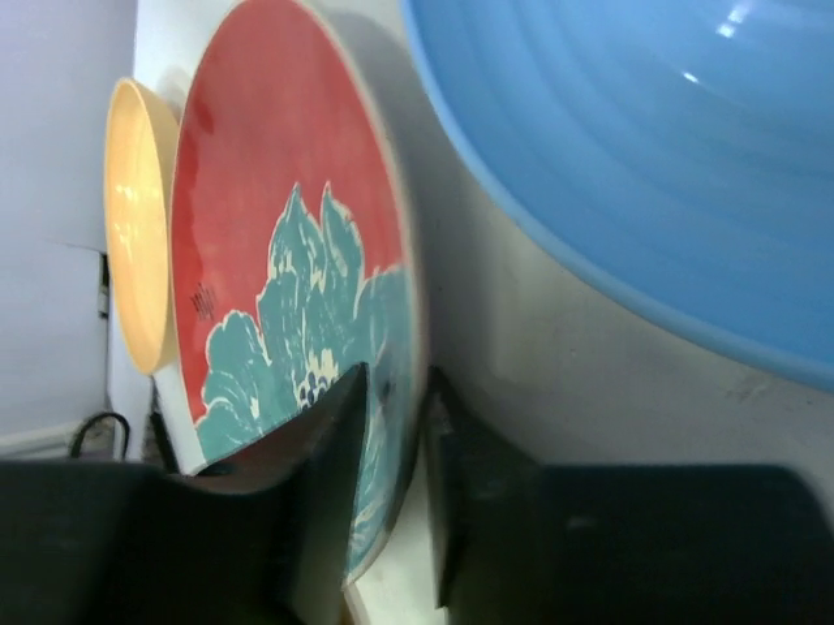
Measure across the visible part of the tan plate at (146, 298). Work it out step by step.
Actual size ≈ 19.2 cm
Edge pixels: (140, 370), (141, 85)
Size in the image = √((141 − 140)² + (370 − 85)²) = 285 px
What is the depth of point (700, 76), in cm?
8.0
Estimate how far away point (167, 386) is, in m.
0.418
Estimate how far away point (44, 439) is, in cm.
68.9
